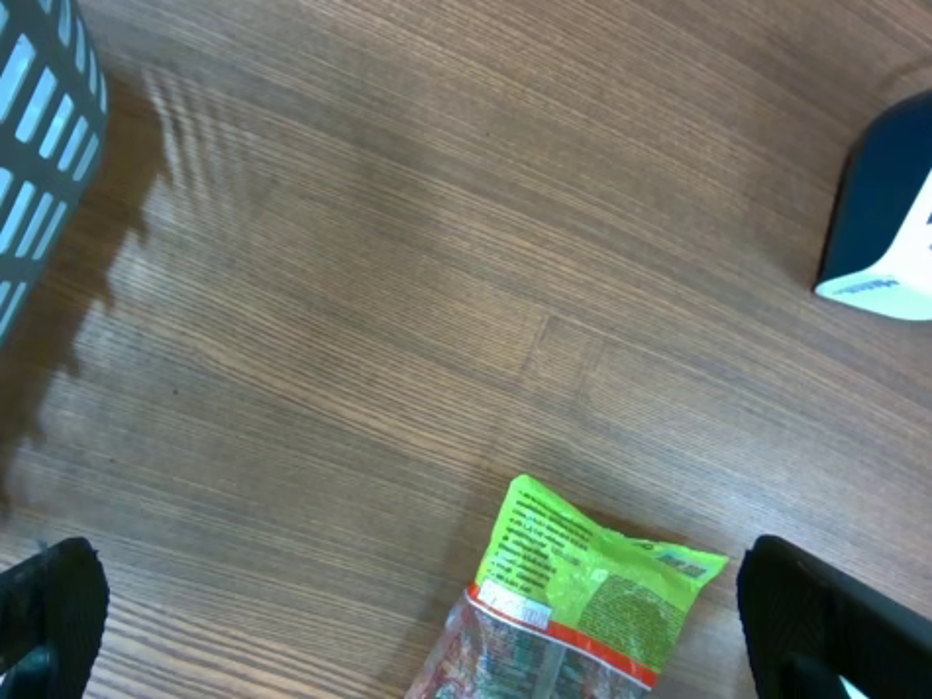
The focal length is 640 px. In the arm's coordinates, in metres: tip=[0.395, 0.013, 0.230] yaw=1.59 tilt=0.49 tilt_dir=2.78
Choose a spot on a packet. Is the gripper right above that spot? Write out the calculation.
Packet: pixel (566, 619)
Going straight down, the gripper lands at: (333, 409)
Offset right in the picture ≈ 0.123 m
Offset up in the picture ≈ -0.111 m
Picture right, in the arm's axes = (cos(yaw), sin(yaw)) = (cos(1.59), sin(1.59)) = (-0.019, 1.000)
Picture up, in the arm's axes = (-sin(yaw), cos(yaw)) = (-1.000, -0.019)
Move = offset right × picture right + offset up × picture up = 0.123 × (-0.019, 1.000) + (-0.111) × (-1.000, -0.019) = (0.109, 0.125) m
Target = tip + move = (0.395, 0.013) + (0.109, 0.125) = (0.504, 0.138) m
Distance to move = √(0.109² + 0.125²) = 0.166 m
Lined up (within 0.02 m)? 0.166 ≥ 0.02, so no
